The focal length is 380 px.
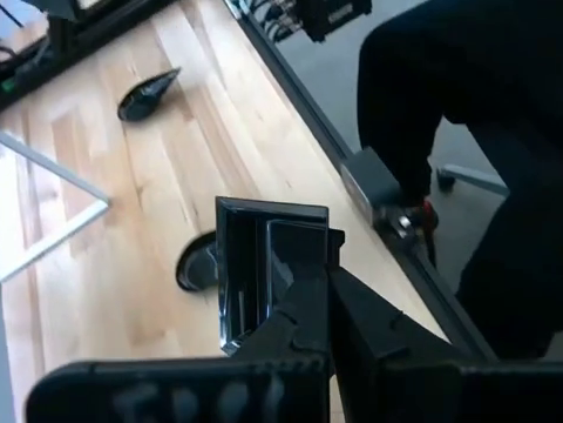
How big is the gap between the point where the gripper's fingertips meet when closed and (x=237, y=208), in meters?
0.045

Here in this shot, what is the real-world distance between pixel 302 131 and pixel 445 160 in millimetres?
901

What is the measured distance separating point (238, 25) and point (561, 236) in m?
0.462

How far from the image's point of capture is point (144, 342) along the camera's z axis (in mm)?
331

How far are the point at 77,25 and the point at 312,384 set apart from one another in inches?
25.43

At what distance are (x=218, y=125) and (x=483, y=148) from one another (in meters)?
0.490

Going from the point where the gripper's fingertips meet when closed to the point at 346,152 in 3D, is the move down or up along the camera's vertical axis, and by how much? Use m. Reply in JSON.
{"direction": "up", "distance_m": 0.074}

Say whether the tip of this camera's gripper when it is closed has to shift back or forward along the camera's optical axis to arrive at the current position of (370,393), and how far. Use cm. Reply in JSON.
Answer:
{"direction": "back", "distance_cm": 4.3}

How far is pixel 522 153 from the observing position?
58.3 cm

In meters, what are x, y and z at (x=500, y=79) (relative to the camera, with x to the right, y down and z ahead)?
(0.326, -0.197, 0.552)

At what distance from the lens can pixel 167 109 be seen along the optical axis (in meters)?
0.446

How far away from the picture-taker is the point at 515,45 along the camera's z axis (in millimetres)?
532

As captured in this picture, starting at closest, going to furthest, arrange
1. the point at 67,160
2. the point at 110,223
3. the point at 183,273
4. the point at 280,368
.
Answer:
the point at 280,368 < the point at 183,273 < the point at 110,223 < the point at 67,160

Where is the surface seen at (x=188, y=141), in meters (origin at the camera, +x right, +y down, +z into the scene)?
(-0.100, -0.075, 0.413)

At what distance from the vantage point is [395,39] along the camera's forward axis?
63.0 centimetres

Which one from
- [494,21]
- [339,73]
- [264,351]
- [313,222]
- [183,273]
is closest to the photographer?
[264,351]

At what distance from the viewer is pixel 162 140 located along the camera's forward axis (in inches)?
16.79

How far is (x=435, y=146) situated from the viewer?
116.5 centimetres

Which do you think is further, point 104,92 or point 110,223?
point 104,92

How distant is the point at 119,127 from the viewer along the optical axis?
46.0 centimetres

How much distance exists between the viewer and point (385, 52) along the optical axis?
2.150 ft

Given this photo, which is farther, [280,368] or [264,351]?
[264,351]

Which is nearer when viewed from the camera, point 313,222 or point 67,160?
point 313,222

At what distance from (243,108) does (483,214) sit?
916 mm

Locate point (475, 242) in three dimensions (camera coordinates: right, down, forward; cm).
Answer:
(54.8, 8.8, 104.7)

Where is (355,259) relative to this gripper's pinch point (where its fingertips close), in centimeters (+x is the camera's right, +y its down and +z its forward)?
(4.5, 1.8, 19.3)

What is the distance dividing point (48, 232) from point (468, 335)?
426 millimetres
